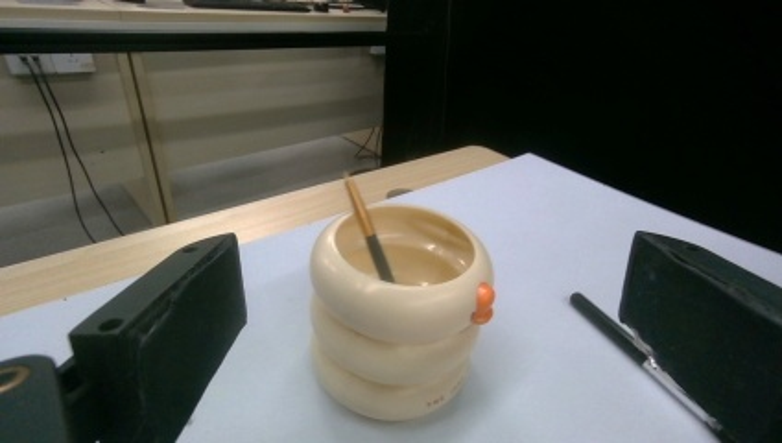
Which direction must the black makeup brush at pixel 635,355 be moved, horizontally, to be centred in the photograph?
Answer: left
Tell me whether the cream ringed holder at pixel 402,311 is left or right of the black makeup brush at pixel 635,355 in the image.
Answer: left
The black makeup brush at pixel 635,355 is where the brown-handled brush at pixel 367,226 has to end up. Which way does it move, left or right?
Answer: right
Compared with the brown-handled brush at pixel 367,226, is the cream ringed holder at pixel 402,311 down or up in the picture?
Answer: down
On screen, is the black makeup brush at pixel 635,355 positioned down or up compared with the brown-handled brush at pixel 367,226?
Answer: down
